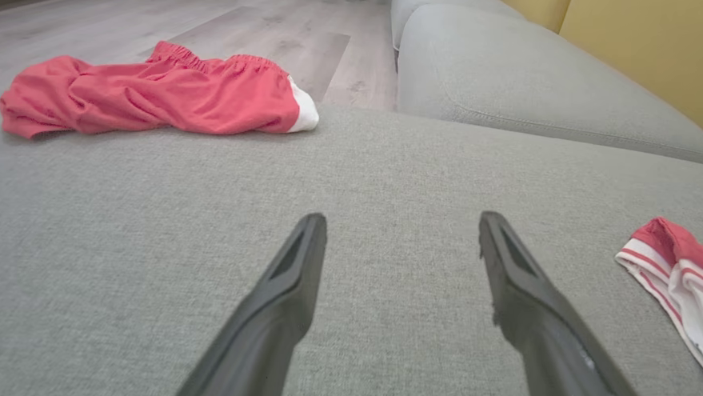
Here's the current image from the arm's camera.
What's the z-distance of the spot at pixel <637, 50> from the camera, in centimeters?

roughly 96 cm

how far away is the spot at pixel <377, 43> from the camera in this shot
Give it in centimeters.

roughly 222 cm

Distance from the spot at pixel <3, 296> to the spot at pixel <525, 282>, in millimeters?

roughly 240 mm

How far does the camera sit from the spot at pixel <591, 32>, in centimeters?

roughly 122 cm

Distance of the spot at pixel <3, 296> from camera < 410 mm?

yes

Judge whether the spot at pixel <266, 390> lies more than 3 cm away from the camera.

yes

